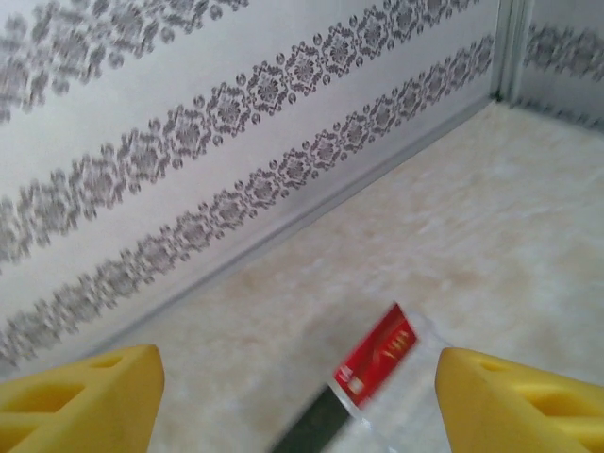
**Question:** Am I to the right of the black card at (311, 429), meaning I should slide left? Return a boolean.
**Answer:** false

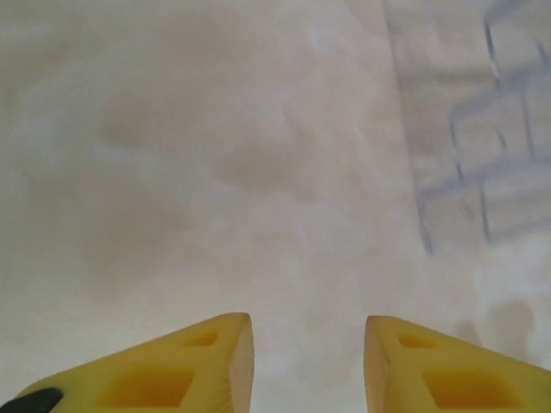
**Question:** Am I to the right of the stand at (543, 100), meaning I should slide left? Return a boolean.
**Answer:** false

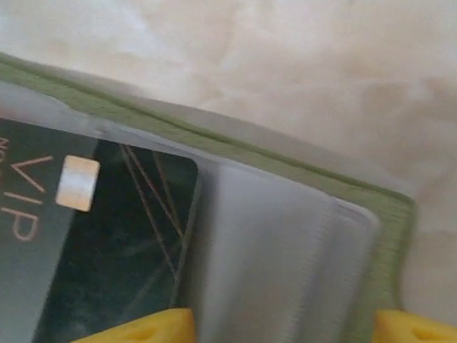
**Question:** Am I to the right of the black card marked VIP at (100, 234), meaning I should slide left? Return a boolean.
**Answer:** true

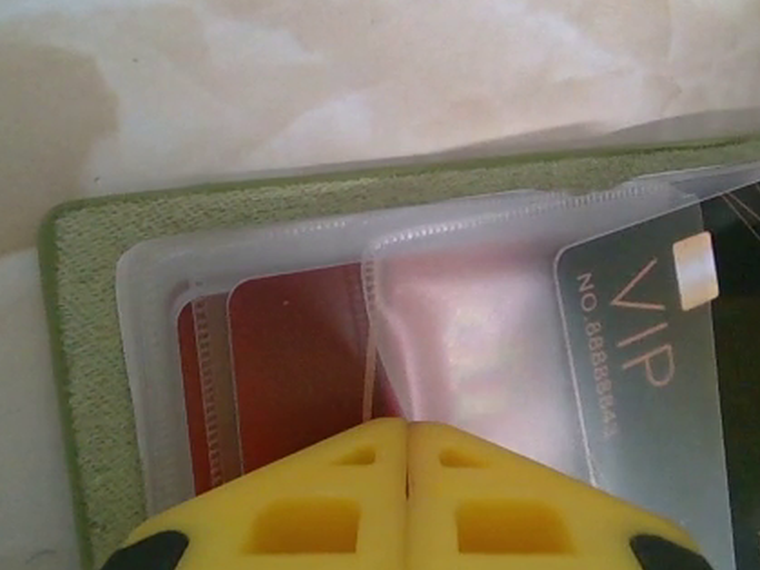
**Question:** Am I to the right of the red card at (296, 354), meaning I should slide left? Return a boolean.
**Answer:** true

